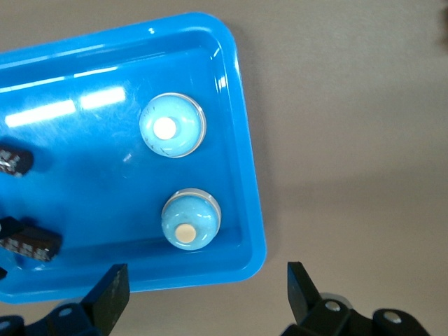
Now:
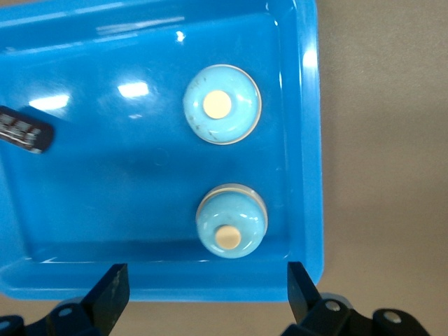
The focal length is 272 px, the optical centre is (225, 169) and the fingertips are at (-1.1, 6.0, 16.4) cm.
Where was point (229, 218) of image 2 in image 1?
[185, 217]
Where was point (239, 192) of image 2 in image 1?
[193, 195]
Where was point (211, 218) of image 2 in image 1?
[172, 218]
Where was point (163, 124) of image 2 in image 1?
[126, 143]
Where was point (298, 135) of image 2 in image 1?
[234, 146]
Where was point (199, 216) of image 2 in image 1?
[163, 218]
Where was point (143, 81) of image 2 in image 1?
[106, 109]
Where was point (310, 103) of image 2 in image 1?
[240, 120]
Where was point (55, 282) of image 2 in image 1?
[48, 285]
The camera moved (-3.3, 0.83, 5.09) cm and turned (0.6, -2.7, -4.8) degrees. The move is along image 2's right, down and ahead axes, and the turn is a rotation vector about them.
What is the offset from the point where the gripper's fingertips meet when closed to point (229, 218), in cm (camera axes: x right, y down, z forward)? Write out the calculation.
Match in image 1: (185, 217)
Lens distortion: small
Corrected for the turn = (185, 217) rotated by (-0.6, 2.7, 4.8) degrees = (194, 217)
Shift in x = 194 - 229 = -35 px
Pixels from centre = 194 - 225 = -31 px
Depth = (focal length * move right - pixels from centre * move ahead) / shift = (272 * (-3.3) - (-31) * 5.09) / (-35) = (-897.6 - (-157.79)) / (-35) = -739.81 / (-35) = 21.1 cm
Right of the camera = (x - centre x) * depth / focal length = (229 - 225) * 21.1 / 272 = 0.3 cm
Down from the camera = (y - centre y) * depth / focal length = (218 - 169) * 21.1 / 272 = 3.8 cm
Offset = (right, down, depth) - fingertips = (0.3, 3.8, 21.1) - (-1.1, 6.0, 16.4) = (1.4, -2.2, 4.7) cm
Would closing now pinch that exact spot? no
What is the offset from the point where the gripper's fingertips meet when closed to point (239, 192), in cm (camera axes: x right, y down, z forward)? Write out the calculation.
Match in image 1: (193, 195)
Lens distortion: small
Corrected for the turn = (193, 195) rotated by (-0.6, 2.7, 4.8) degrees = (204, 196)
Shift in x = 204 - 239 = -35 px
Pixels from centre = 204 - 225 = -21 px
Depth = (focal length * move right - pixels from centre * move ahead) / shift = (272 * (-3.3) - (-21) * 5.09) / (-35) = (-897.6 - (-106.89)) / (-35) = -790.71 / (-35) = 22.6 cm
Right of the camera = (x - centre x) * depth / focal length = (239 - 225) * 22.6 / 272 = 1.2 cm
Down from the camera = (y - centre y) * depth / focal length = (192 - 169) * 22.6 / 272 = 1.9 cm
Offset = (right, down, depth) - fingertips = (1.2, 1.9, 22.6) - (-1.1, 6.0, 16.4) = (2.3, -4.1, 6.2) cm
Would closing now pinch that exact spot? no
